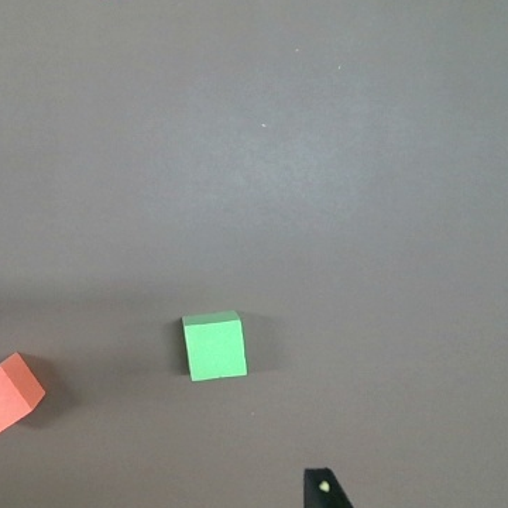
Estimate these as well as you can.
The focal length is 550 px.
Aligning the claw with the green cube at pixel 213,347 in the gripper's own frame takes 1.9 inches right and 2.3 inches down.
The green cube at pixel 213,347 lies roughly 15.8 inches from the fingertips.
